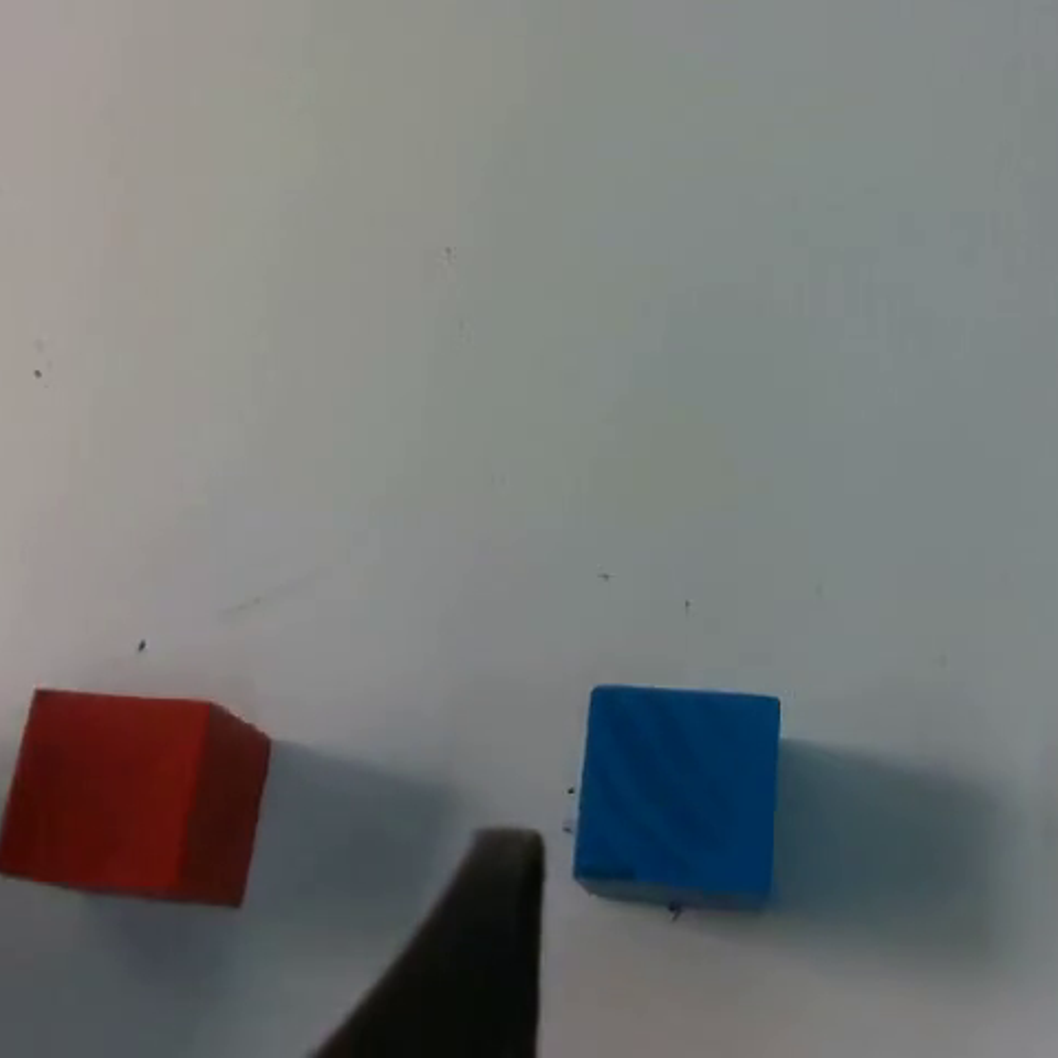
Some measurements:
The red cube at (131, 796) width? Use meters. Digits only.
0.067
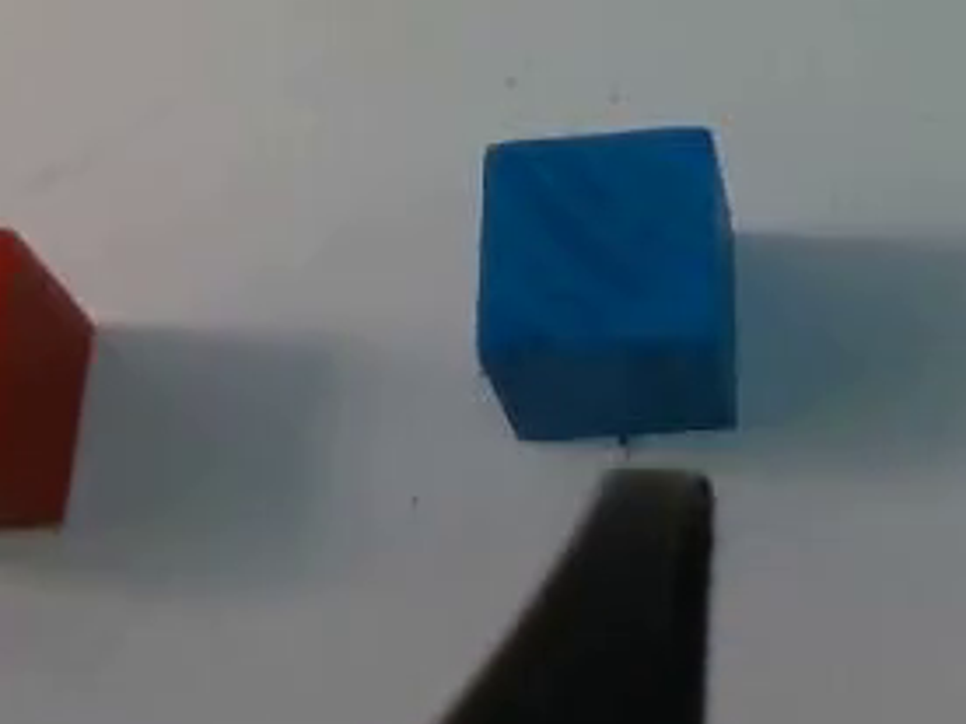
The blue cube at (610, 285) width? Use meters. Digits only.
0.051
